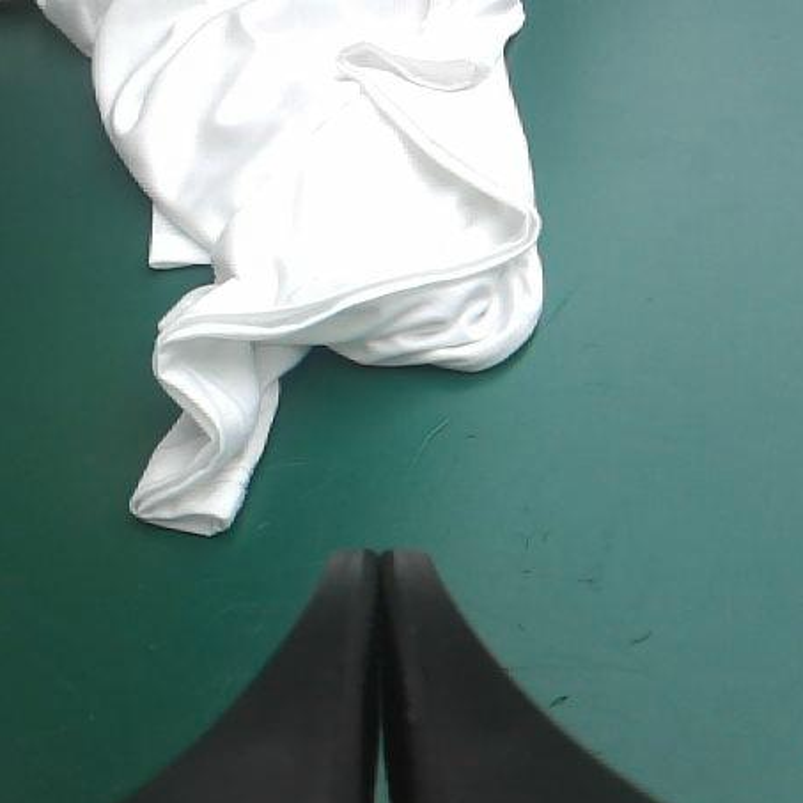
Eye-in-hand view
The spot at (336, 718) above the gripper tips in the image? no
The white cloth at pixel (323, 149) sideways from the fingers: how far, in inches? left 0.9
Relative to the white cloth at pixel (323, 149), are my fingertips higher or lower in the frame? lower
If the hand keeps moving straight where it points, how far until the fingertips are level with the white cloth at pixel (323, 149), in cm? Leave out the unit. 36.0
